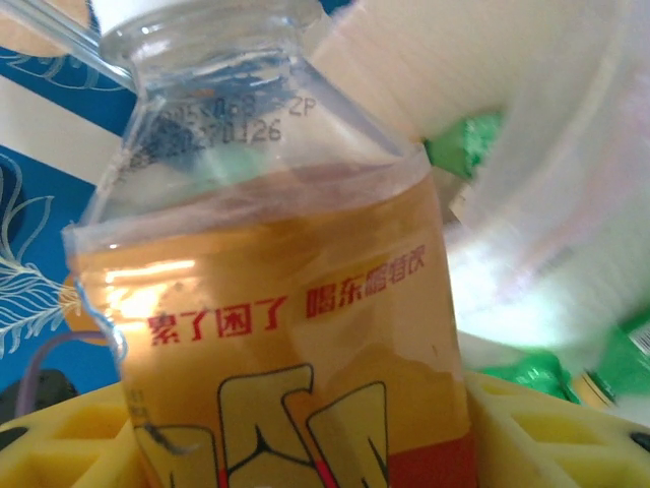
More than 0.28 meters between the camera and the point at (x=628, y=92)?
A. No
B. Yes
A
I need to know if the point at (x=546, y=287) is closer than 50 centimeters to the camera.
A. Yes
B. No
A
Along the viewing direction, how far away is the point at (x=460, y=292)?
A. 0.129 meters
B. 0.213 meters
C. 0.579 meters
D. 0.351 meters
B
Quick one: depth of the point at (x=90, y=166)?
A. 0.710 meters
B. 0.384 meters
A
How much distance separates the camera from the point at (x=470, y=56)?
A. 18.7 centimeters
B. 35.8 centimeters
B
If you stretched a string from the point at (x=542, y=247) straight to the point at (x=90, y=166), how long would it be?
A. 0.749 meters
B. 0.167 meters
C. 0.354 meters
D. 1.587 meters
A
